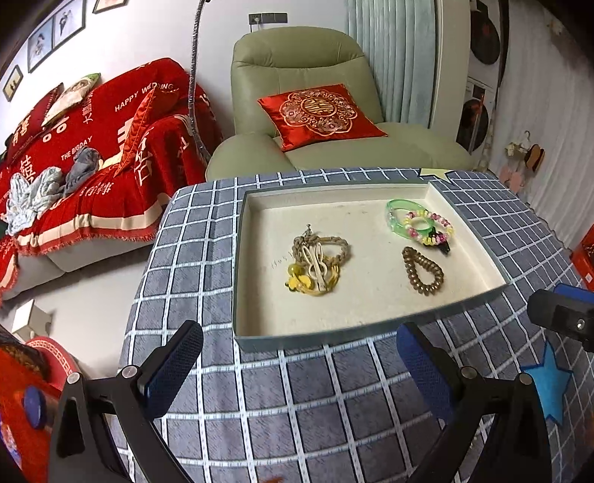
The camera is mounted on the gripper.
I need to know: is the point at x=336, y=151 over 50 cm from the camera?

Yep

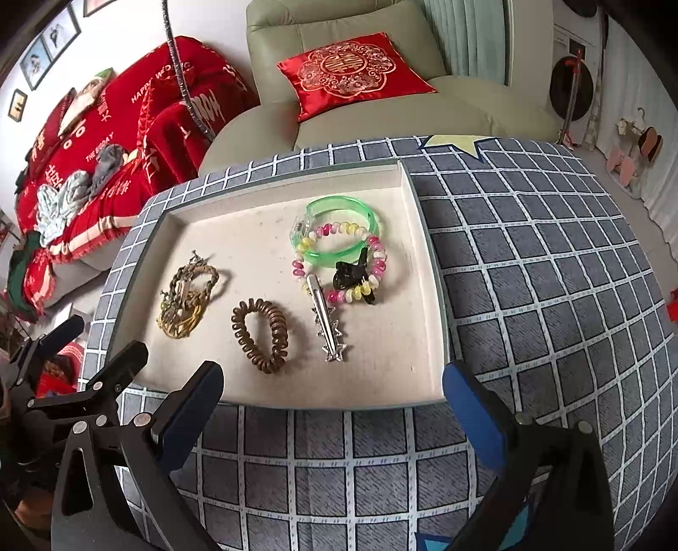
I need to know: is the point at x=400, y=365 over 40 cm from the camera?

Nope

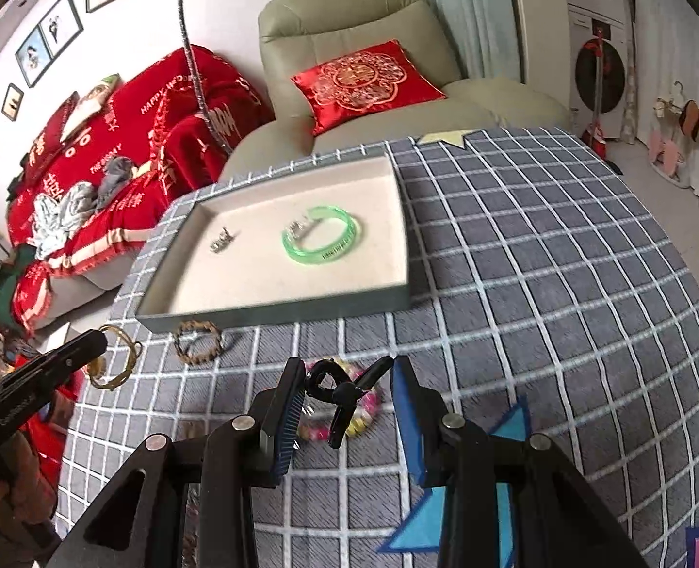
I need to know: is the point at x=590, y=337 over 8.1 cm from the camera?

Yep

